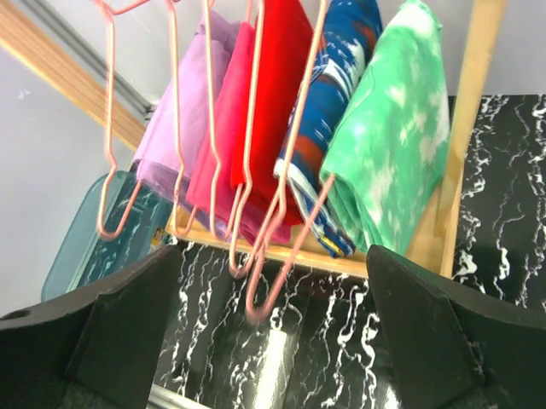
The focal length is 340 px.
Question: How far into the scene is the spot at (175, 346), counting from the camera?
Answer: Roughly 67.5 cm from the viewpoint.

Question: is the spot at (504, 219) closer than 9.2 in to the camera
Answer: no

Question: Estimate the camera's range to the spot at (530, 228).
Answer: Close to 54.7 cm.

